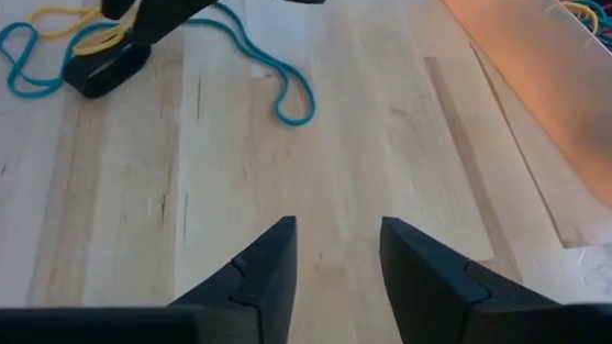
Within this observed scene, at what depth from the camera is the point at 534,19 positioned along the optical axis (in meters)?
0.23

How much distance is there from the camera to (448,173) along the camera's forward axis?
22.6 cm

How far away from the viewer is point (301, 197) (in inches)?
8.34

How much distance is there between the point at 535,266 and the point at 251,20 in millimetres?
257

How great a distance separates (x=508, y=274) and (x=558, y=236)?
4.4cm

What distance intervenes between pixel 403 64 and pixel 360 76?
3.6 cm

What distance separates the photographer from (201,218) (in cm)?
20.2

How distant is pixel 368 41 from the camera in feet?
0.91

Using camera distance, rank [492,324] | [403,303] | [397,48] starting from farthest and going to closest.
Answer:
[397,48]
[403,303]
[492,324]

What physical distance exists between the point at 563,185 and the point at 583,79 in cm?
6.6

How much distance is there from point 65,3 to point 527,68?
1.132 ft

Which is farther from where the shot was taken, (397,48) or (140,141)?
(397,48)

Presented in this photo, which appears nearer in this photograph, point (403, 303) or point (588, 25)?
point (403, 303)

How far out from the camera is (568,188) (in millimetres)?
226

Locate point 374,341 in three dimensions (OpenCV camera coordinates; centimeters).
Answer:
(3.4, 8.4, 17.7)

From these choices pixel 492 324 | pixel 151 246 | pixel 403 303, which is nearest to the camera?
pixel 492 324

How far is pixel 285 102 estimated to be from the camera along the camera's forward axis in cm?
24.4

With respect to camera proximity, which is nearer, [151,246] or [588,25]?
[151,246]

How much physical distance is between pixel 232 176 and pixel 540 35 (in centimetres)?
21.5

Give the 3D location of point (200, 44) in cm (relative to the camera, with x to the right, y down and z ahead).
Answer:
(-7.7, -9.3, 26.4)

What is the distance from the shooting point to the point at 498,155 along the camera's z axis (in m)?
0.23

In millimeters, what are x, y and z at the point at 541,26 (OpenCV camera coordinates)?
(150, -92, 224)

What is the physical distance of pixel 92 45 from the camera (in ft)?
0.84
